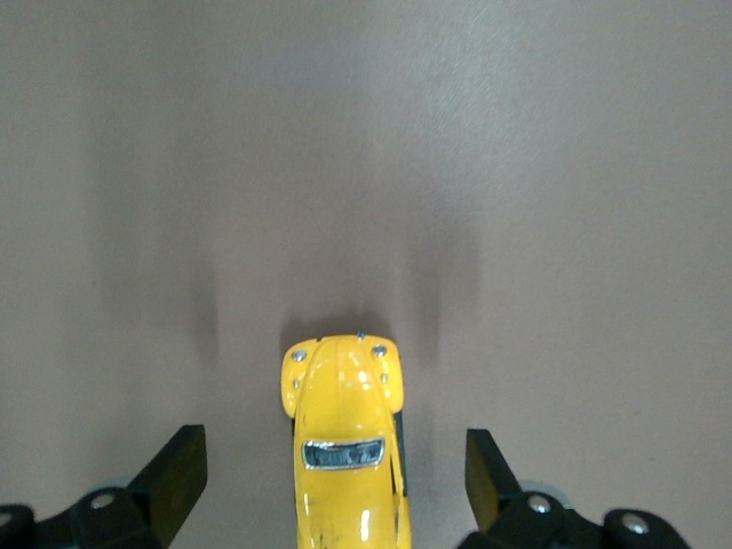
deeper object, the surface at (111, 493) vs the surface at (184, 20)	the surface at (184, 20)
the surface at (524, 474) vs the yellow car at (343, 446) farther	the surface at (524, 474)
the surface at (432, 321) depth (from camera)	19 centimeters
the yellow car at (343, 446) to the surface at (578, 113) straight line	16 centimeters
the surface at (238, 119) observed depth	18 centimeters
3D distance between the surface at (432, 321) and the surface at (111, 493)	12 centimeters
dist the surface at (524, 474) to the surface at (93, 256)	21 centimeters
